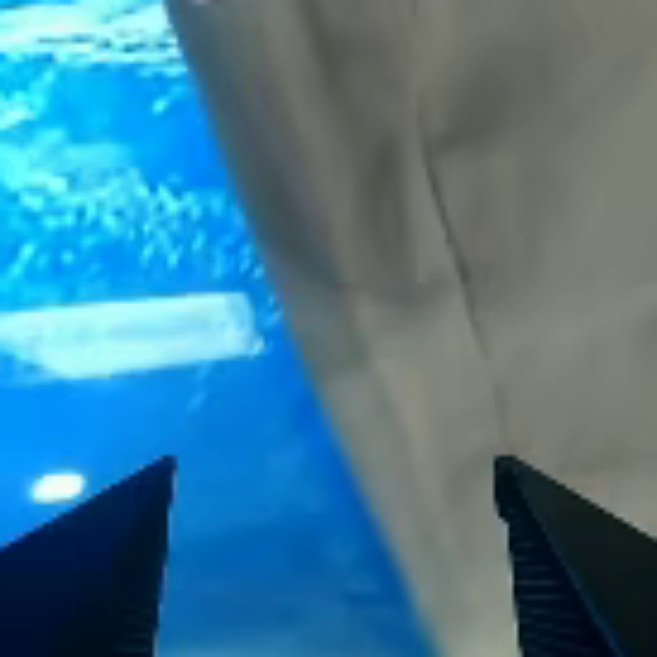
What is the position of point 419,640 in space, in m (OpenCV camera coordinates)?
(0.024, 0.081, 0.303)

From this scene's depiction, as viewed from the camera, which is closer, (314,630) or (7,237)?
(7,237)

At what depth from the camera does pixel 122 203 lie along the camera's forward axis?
195mm

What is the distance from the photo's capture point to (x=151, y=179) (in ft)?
0.646

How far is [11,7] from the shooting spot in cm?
17.0

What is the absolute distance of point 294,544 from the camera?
9.92 inches

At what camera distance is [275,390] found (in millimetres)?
232

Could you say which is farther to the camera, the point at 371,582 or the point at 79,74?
the point at 371,582

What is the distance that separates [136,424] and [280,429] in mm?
36

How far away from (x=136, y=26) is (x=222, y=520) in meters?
0.102

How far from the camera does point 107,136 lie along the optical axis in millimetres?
189

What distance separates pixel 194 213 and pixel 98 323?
2.6 centimetres

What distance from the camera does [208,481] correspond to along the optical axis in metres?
0.228

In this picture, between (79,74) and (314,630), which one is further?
(314,630)

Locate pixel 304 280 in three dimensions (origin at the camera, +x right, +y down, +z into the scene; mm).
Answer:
(-5, -9, 225)

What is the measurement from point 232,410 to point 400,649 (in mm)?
104

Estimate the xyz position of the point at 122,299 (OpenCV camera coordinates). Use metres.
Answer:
(-0.036, -0.005, 0.201)

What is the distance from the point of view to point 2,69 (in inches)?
6.81

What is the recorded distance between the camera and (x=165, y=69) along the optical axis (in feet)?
0.628

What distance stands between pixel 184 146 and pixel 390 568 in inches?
4.93

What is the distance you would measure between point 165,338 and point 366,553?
88 millimetres
